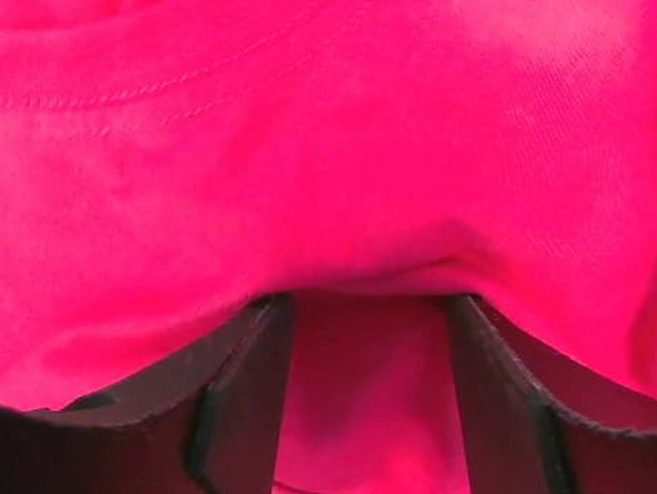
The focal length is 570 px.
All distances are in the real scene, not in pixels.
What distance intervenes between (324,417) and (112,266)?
0.069m

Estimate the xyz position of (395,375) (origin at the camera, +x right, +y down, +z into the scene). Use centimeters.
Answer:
(1.8, 3.5, 15.4)

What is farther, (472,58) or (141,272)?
(141,272)

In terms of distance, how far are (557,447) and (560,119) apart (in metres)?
0.085

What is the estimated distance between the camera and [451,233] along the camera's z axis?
13.4 cm

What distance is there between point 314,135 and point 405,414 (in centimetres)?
8.1

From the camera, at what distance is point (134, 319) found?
15.1 centimetres

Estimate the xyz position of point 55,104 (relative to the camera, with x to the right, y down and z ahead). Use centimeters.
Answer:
(-6.4, -3.3, 13.6)

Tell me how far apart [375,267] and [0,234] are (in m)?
0.095

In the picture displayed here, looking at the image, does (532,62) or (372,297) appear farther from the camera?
(372,297)

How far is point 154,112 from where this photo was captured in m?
0.134

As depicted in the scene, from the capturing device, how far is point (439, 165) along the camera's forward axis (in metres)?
0.129

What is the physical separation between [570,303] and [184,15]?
4.53 inches

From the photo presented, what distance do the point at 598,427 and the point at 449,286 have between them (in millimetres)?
87

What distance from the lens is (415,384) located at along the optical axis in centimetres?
15.5

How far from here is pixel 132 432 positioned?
0.055 meters

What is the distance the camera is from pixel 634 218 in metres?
0.131

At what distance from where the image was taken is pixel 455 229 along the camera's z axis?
133mm

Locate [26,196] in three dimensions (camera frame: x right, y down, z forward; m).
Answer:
(-0.074, -0.013, 0.144)

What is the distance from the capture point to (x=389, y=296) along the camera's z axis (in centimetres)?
14.6

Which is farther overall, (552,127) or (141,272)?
(141,272)
